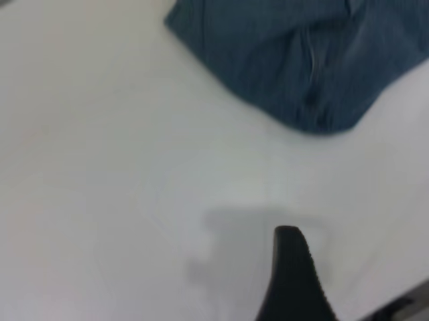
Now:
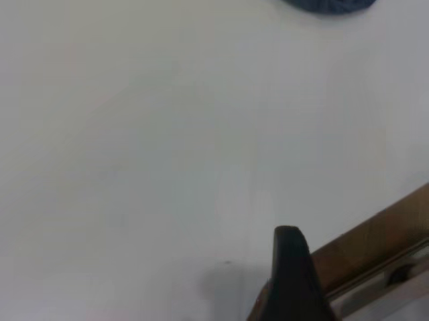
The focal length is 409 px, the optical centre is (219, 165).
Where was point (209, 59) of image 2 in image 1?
[204, 177]
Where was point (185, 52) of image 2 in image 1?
[182, 171]
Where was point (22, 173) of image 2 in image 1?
[33, 290]
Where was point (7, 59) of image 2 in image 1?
[15, 177]
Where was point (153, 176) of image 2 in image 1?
[153, 293]
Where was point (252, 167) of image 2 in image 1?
[245, 284]
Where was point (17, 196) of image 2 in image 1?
[30, 312]
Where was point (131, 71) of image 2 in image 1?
[132, 189]
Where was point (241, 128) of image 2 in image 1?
[235, 246]
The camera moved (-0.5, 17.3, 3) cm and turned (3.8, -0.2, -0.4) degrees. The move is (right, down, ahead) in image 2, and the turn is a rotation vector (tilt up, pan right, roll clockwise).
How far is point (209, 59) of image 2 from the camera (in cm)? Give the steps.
In image 1: (204, 177)
Lens distortion: small
With the camera's turn undone = (204, 177) rotated by (-3.8, 0.2, 0.4) degrees = (205, 204)
Disparity in y = 204 - 59 = 145 px
Pixels from centre = 204 - 165 = 39 px
Depth = (focal length * move down - pixels from centre * move ahead) / disparity = (409 * 17.3 - 39 * 3) / 145 = (7075.7 - 117) / 145 = 6958.7 / 145 = 48.0 cm
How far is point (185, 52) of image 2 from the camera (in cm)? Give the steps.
In image 1: (182, 171)
Lens distortion: small
With the camera's turn undone = (182, 171) rotated by (-3.8, 0.2, 0.4) degrees = (183, 198)
Disparity in y = 198 - 52 = 146 px
Pixels from centre = 198 - 165 = 33 px
Depth = (focal length * move down - pixels from centre * move ahead) / disparity = (409 * 17.3 - 33 * 3) / 146 = (7075.7 - 99) / 146 = 6976.7 / 146 = 47.8 cm
